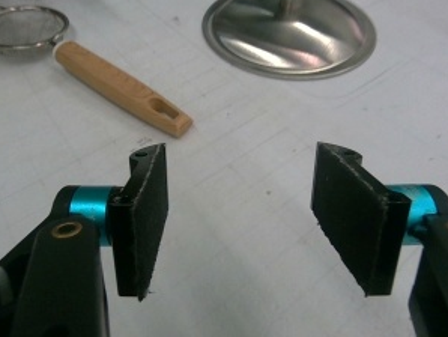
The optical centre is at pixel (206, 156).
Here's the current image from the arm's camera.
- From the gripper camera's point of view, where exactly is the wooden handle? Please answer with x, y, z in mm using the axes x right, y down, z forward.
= (-65, -50, 221)
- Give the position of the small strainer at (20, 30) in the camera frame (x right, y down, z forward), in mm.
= (-168, -113, 293)
